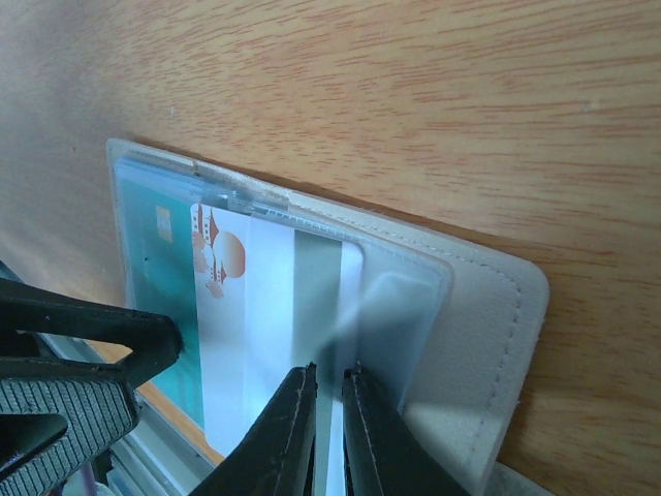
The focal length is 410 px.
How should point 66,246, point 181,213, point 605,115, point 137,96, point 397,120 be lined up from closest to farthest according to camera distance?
point 605,115 < point 397,120 < point 181,213 < point 137,96 < point 66,246

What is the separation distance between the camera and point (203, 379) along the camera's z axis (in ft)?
0.443

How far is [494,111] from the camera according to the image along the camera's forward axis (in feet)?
0.210

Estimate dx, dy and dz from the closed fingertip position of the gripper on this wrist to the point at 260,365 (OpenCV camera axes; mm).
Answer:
(-19, -1, 16)

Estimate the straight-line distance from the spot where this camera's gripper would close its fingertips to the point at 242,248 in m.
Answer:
0.041

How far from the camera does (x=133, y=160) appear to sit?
0.143 m

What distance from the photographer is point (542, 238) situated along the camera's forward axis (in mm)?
63

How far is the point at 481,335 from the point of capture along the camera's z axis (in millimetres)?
71

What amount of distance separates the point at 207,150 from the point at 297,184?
0.039 meters

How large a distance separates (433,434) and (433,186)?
50mm

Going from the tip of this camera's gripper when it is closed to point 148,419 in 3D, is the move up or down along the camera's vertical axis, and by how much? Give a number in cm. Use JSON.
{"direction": "down", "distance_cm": 7.0}

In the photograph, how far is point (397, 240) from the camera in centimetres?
8.0

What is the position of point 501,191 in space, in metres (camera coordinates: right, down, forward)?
(0.028, -0.009, 0.066)

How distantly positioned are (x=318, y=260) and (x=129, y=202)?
0.091 m

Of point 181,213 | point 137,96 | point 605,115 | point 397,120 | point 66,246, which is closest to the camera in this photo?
point 605,115

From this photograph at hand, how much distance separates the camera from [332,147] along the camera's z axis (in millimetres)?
88

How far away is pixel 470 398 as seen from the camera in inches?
2.96

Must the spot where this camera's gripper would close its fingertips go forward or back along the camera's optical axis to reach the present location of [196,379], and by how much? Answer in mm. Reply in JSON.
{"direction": "forward", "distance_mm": 43}

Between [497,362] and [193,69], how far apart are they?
0.357 ft

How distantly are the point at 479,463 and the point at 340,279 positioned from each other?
45mm

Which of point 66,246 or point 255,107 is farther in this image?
point 66,246

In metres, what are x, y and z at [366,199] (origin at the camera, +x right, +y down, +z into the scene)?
(0.008, -0.009, 0.085)

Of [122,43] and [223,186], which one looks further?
[122,43]

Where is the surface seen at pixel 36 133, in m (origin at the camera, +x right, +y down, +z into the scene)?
(-0.171, -0.065, 0.236)

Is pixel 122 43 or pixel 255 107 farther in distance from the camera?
pixel 122 43

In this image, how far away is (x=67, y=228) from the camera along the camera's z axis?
237mm
